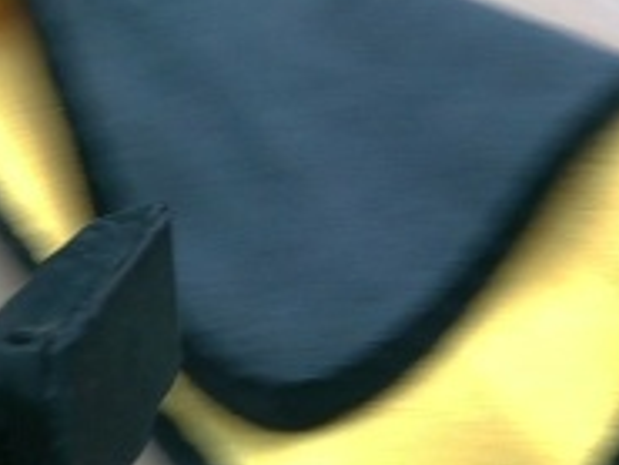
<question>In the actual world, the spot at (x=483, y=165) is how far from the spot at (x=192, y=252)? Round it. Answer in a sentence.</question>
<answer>The spot at (x=192, y=252) lies at a distance from the spot at (x=483, y=165) of about 0.08 meters.</answer>
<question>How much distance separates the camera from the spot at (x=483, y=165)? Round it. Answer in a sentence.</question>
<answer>Looking through the camera, the spot at (x=483, y=165) is about 0.19 meters away.</answer>
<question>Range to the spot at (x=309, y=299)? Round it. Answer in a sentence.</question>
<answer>In camera coordinates, the spot at (x=309, y=299) has a depth of 0.18 meters.</answer>
